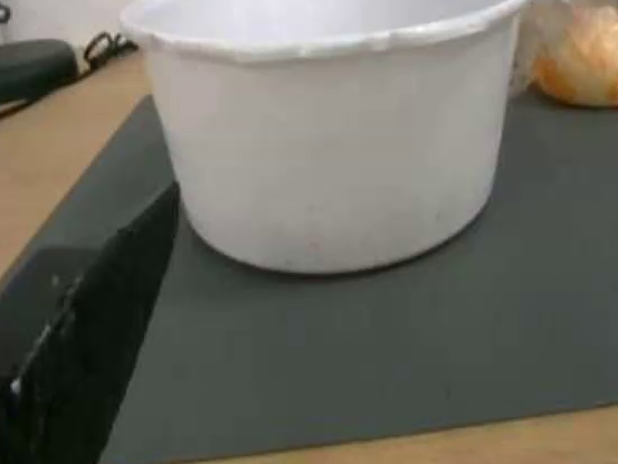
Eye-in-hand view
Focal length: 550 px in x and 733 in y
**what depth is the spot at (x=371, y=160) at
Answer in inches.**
About 8.9 in

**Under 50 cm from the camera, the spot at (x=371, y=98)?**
Yes

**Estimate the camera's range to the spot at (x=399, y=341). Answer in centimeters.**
About 22.1 cm

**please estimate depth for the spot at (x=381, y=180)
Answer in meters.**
About 0.232 m

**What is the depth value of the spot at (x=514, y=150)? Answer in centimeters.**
About 34.9 cm

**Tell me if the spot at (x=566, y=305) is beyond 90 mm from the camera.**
Yes

